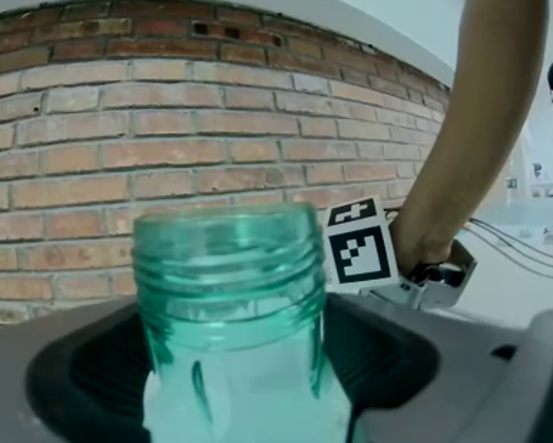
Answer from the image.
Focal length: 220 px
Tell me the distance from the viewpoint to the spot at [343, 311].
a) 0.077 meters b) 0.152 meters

a) 0.077 meters

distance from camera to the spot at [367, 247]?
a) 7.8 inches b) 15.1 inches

a) 7.8 inches

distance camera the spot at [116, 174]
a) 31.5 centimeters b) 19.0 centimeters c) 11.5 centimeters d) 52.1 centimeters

a) 31.5 centimeters

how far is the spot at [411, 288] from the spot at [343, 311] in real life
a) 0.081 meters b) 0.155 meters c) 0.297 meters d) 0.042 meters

b) 0.155 meters

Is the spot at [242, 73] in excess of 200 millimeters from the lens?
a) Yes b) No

a) Yes

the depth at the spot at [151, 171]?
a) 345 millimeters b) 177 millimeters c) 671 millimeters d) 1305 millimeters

a) 345 millimeters

